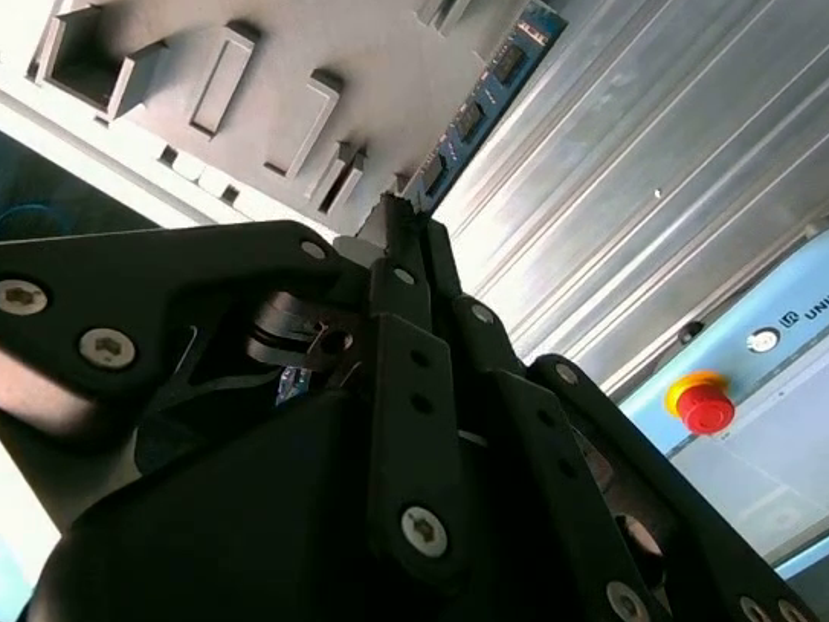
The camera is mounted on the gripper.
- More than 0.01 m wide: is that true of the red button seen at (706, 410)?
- Yes.
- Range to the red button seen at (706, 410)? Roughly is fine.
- The red button seen at (706, 410) sits about 13 in away.
